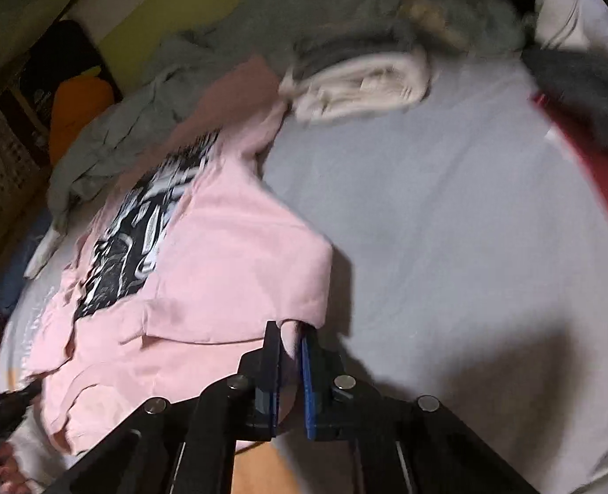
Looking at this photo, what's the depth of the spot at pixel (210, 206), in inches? 8.7 in or so.
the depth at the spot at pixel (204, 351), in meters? The camera is 0.145 m from the spot at pixel (204, 351).
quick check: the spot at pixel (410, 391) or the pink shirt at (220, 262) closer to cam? The nearer one is the spot at pixel (410, 391).
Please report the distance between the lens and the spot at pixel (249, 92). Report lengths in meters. Approximately 0.437 m.
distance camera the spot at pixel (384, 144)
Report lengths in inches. It's 8.0 in away.
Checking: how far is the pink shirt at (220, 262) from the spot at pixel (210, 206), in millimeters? Approximately 70 mm.
